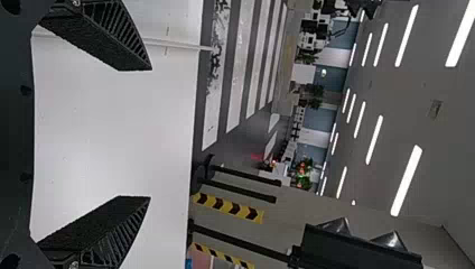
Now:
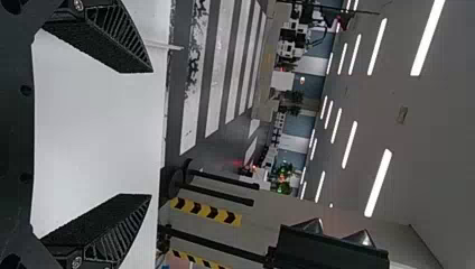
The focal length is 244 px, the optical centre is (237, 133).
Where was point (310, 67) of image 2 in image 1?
[332, 59]
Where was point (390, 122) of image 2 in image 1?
[420, 117]
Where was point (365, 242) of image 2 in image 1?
[396, 245]
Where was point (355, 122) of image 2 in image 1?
[381, 117]
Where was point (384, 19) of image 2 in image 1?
[416, 6]
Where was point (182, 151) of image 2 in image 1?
[204, 147]
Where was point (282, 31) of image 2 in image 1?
[304, 23]
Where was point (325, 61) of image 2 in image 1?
[348, 52]
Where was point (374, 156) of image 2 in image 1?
[402, 153]
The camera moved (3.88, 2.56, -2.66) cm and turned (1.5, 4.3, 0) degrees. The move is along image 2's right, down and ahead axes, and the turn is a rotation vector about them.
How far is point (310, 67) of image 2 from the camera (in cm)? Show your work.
Same point in image 1: (332, 59)
Lens distortion: small
Without the rotation = (332, 59) rotated by (-1.5, -4.3, 0) degrees = (311, 68)
Parallax in x = 311 - 310 = 1 px, too small to triangulate
Depth: about 1385.0 cm
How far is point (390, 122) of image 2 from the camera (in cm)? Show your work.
Same point in image 1: (420, 117)
Lens distortion: small
Without the rotation = (420, 117) rotated by (-1.5, -4.3, 0) degrees = (393, 124)
Parallax in x = 393 - 390 = 3 px, too small to triangulate
Depth: about 396.3 cm
